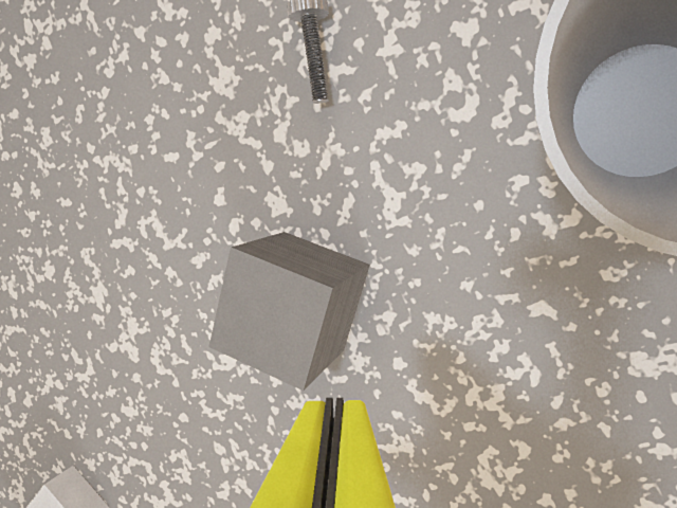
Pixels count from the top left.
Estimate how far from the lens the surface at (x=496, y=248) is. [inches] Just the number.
9.1
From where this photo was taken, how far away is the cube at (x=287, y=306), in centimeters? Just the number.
22.0
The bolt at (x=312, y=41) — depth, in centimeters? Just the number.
23.4
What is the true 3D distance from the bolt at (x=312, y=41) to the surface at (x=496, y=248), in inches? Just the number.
5.1
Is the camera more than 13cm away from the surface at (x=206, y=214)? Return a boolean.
true
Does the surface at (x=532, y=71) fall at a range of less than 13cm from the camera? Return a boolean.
false
